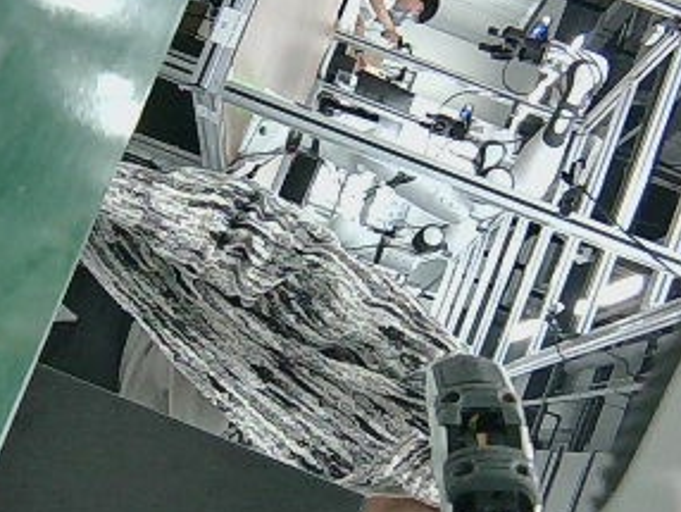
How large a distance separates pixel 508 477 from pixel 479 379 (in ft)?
0.081

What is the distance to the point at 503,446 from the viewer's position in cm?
20.3

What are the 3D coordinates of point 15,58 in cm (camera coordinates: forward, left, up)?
(17.9, 5.3, 3.2)

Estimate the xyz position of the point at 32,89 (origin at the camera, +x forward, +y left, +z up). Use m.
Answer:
(0.193, 0.054, 0.029)

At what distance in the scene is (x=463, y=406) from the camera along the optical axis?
0.215 metres

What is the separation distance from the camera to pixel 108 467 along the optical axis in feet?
2.129

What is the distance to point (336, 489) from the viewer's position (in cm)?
64.1

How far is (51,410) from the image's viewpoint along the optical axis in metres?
0.659

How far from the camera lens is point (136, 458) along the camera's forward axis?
25.55 inches

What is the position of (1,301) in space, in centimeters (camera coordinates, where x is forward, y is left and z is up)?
(22.3, 7.0, -0.9)

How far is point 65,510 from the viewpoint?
64.6 centimetres

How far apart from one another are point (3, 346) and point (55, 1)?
8.4 centimetres

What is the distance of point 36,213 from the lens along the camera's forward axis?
225 millimetres

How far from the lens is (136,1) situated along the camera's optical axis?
0.241 meters
